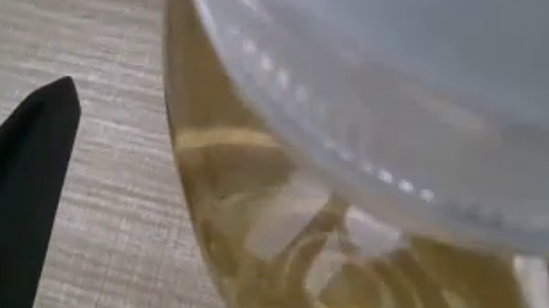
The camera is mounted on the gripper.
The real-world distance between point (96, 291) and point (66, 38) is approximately 94mm.
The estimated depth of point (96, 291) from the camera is 188mm.
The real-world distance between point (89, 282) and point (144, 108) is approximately 61mm.
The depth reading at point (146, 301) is 186mm.
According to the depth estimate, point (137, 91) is 205mm from the camera.
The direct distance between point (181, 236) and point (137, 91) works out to 55mm.
